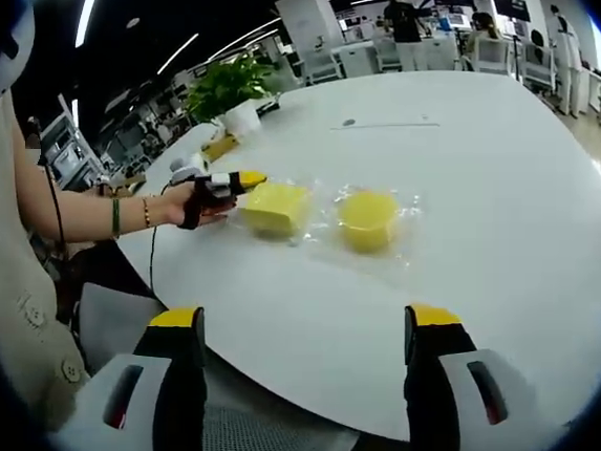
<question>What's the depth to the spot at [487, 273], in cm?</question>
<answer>About 18.6 centimetres.</answer>
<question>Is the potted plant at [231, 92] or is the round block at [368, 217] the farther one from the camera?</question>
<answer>The potted plant.</answer>
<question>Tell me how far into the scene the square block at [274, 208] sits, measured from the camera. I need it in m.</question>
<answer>About 0.344 metres.</answer>
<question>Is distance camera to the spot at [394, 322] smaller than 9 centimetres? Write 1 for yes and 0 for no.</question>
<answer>0</answer>
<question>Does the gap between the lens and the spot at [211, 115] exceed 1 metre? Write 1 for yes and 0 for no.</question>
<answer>0</answer>
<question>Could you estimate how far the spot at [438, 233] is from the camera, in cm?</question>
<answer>About 25.1 centimetres.</answer>
